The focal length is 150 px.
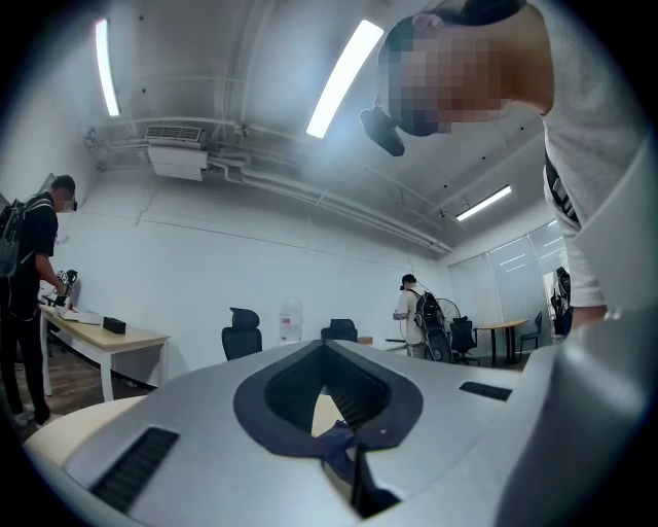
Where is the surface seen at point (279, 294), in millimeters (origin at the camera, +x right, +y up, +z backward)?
(-612, -403, -1911)

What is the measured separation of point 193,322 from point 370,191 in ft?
11.773

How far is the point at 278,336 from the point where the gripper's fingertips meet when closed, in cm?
191.7

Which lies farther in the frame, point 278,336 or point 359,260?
point 359,260

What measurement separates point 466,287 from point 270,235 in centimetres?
444.6

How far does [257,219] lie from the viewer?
2.107 meters

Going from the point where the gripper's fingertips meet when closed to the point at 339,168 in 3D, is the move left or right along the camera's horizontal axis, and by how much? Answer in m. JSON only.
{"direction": "right", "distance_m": 0.215}

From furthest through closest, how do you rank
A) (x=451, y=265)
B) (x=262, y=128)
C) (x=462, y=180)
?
(x=451, y=265) > (x=462, y=180) > (x=262, y=128)

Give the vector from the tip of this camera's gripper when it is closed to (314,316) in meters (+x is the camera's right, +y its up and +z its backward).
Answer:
(-0.182, -0.656, -1.890)

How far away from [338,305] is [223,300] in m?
1.518

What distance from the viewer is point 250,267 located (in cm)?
186.7

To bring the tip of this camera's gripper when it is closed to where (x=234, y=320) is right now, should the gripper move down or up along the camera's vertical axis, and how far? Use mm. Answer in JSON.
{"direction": "down", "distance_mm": 344}

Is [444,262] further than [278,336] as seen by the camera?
Yes

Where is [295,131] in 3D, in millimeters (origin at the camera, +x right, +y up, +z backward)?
(-459, 1926, -1833)

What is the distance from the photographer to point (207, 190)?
1.883 m

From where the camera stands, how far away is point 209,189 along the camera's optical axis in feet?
6.226

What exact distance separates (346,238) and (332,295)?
1.063m

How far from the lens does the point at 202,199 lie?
1.815 m

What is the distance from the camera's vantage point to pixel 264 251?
2014mm

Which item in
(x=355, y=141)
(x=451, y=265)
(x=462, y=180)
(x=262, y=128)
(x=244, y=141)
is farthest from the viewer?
(x=451, y=265)

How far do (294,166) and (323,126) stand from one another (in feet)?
2.972

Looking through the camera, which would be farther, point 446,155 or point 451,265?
point 451,265

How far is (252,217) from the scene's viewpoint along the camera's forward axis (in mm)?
2086

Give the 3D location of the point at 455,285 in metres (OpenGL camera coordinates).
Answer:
(3.315, -0.574, -3.304)

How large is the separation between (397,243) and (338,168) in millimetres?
1991

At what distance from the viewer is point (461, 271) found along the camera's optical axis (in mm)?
3221

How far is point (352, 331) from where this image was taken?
78.05 inches
